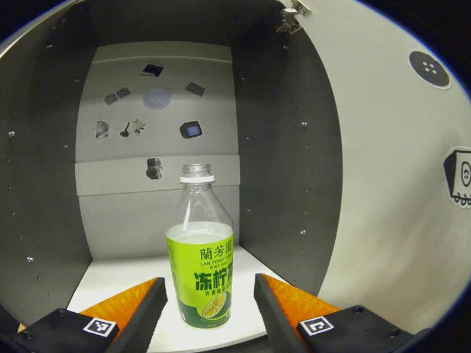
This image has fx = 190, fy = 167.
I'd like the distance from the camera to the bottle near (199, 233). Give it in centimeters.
14.5
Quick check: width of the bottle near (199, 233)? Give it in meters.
0.054
